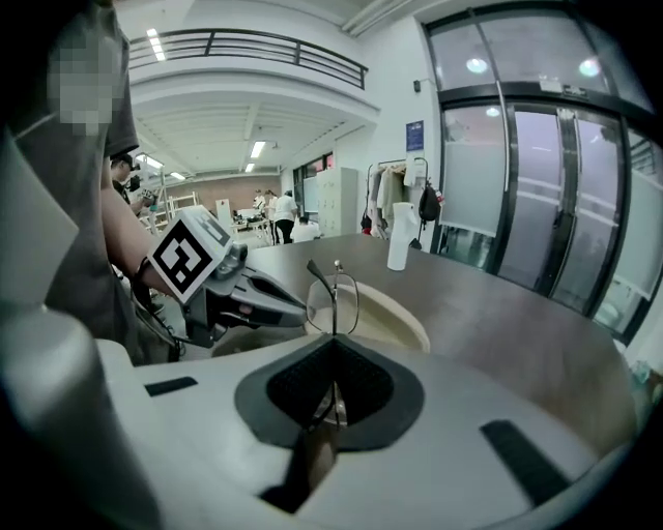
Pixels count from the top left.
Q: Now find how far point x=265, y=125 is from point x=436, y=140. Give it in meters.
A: approximately 3.257m
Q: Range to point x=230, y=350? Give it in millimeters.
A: approximately 202mm
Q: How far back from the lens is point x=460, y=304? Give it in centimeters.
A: approximately 28.9cm
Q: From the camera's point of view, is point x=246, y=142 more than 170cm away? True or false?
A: true
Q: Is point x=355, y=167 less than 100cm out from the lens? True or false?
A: false
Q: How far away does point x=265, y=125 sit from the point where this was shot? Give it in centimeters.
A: approximately 257.7cm
